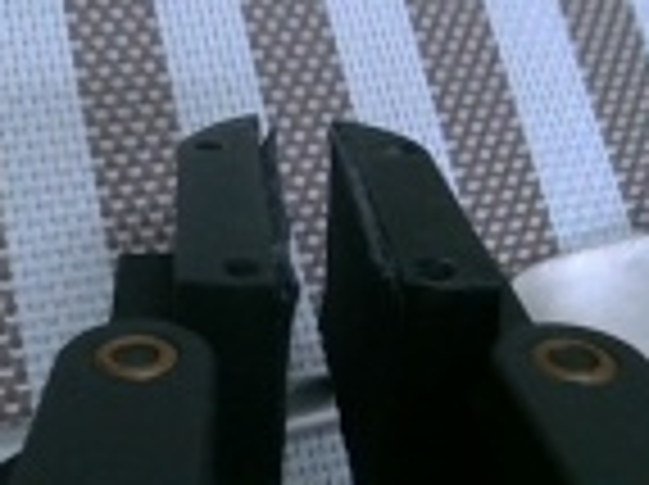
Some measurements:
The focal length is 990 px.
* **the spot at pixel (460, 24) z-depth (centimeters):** 13
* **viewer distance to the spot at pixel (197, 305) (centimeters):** 8
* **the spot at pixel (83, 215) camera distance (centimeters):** 11
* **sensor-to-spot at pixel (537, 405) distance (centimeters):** 7
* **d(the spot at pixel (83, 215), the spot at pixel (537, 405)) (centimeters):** 6
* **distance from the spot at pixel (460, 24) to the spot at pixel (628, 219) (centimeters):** 3
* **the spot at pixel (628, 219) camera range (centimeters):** 14
